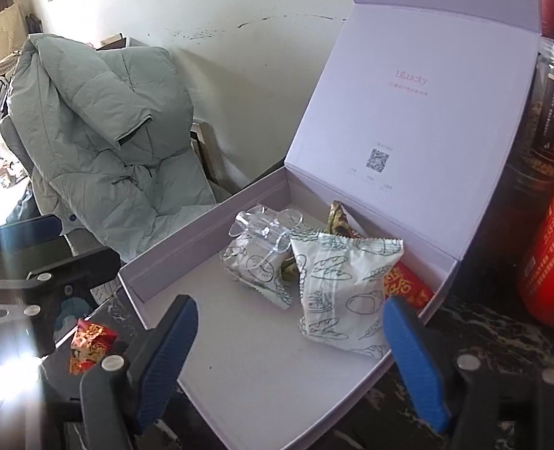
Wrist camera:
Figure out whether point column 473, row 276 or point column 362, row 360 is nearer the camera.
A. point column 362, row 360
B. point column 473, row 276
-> A
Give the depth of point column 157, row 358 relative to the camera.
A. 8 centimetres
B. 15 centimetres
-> A
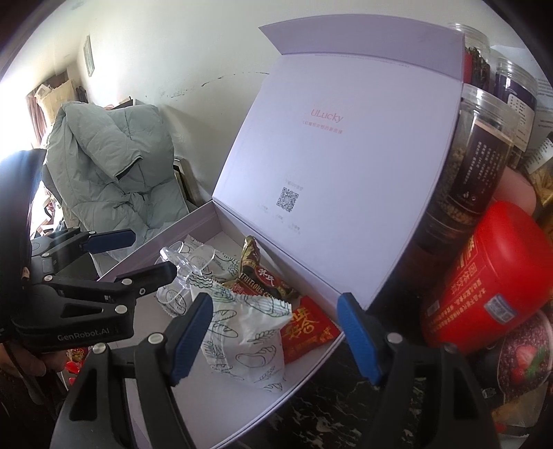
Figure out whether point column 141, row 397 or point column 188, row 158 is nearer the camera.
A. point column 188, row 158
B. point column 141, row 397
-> B
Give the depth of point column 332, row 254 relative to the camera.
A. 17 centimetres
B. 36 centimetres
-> A
